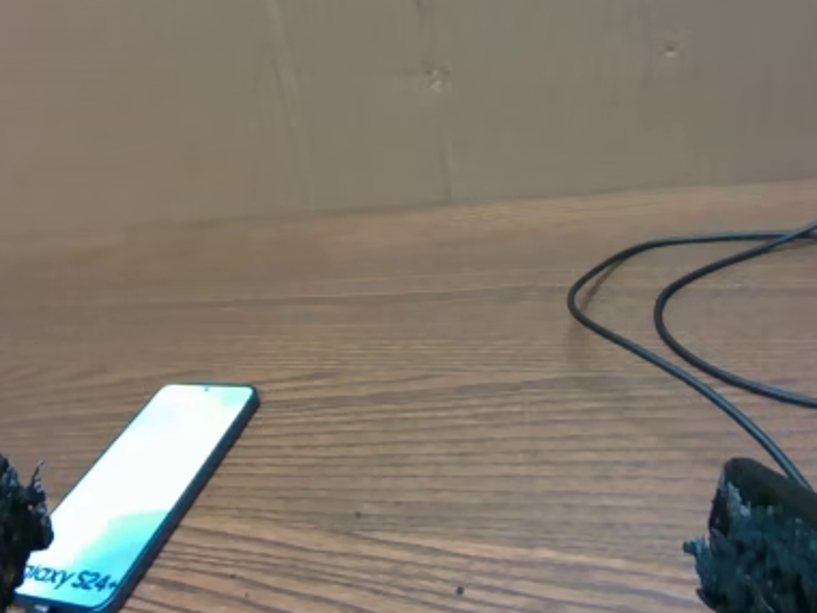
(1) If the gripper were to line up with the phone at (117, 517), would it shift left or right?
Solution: left
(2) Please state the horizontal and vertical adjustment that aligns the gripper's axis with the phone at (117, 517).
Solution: left by 13.5 centimeters; down by 21.0 centimeters
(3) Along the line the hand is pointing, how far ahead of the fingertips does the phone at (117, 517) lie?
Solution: approx. 19.3 centimeters
